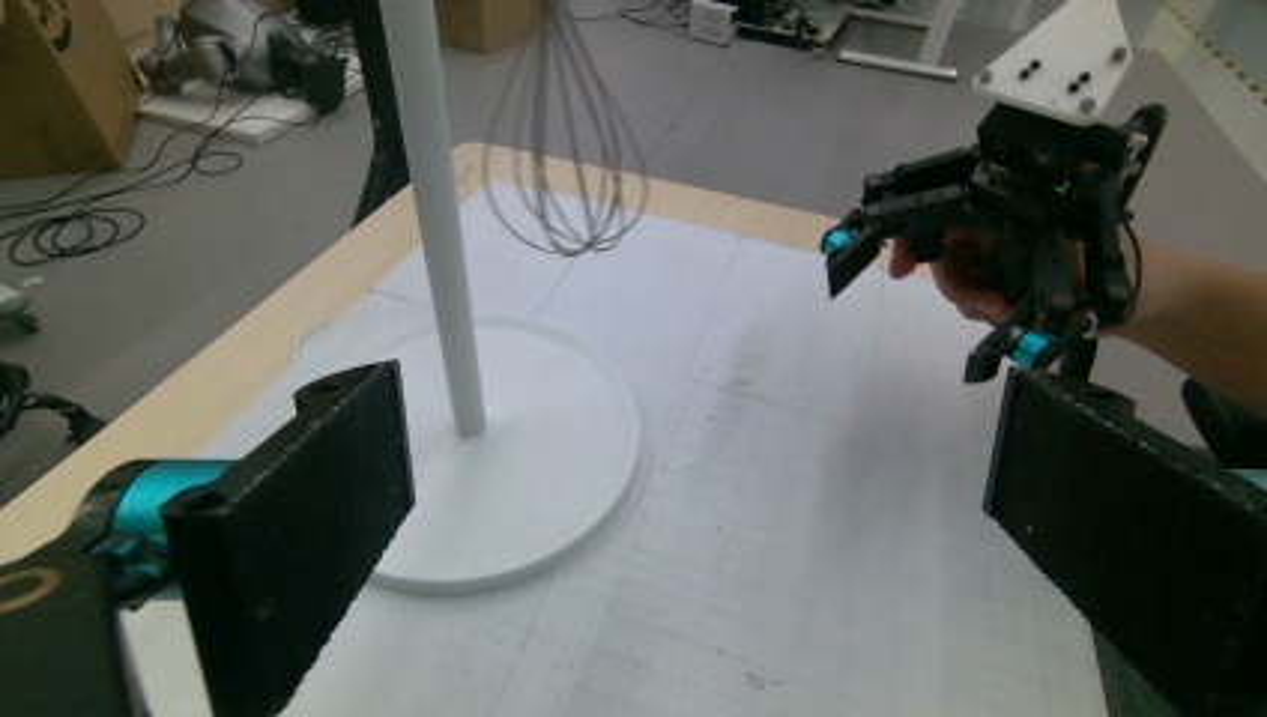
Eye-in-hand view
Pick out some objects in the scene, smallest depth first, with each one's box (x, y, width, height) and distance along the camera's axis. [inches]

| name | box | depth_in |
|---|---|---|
| white round base stand | [296, 320, 346, 275] | 15.3 |
| cardboard box | [0, 0, 140, 176] | 65.1 |

